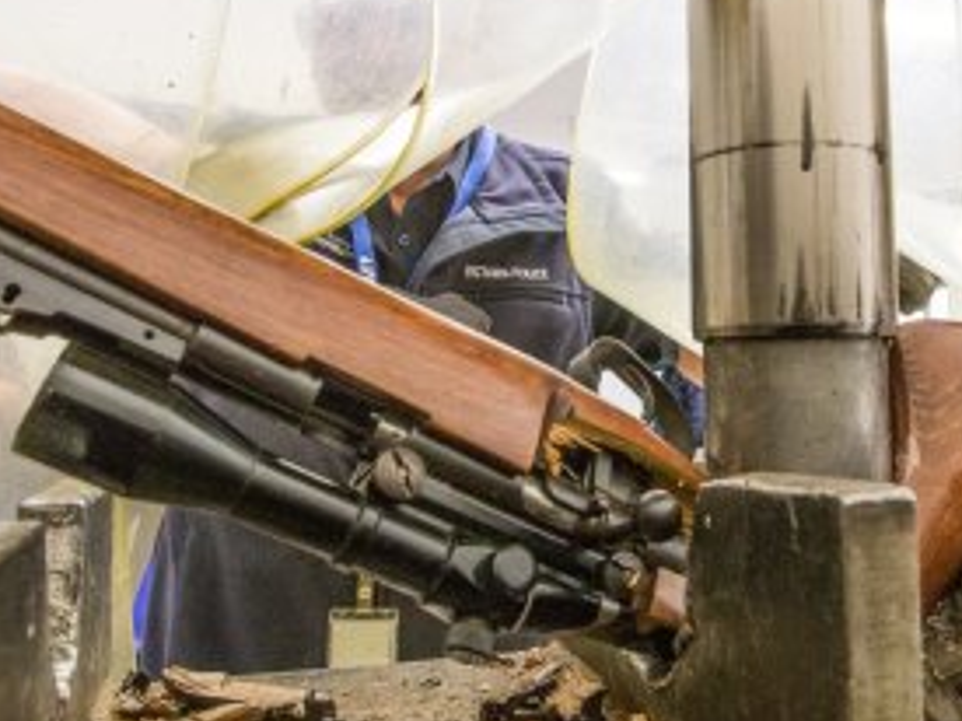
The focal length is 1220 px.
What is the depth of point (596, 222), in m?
1.26
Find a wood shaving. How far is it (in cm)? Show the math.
Location: (232, 691)
Endpoints: (162, 680), (302, 701)
Apparent span = √((302 − 162)² + (701 − 680)²) = 142 px
Real span ≈ 8.1 cm
Depth = focal length × real span ÷ apparent span = 1220 × 8.1 ÷ 142 = 69.6 cm
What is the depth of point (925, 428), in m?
0.67
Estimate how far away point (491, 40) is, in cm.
116.4
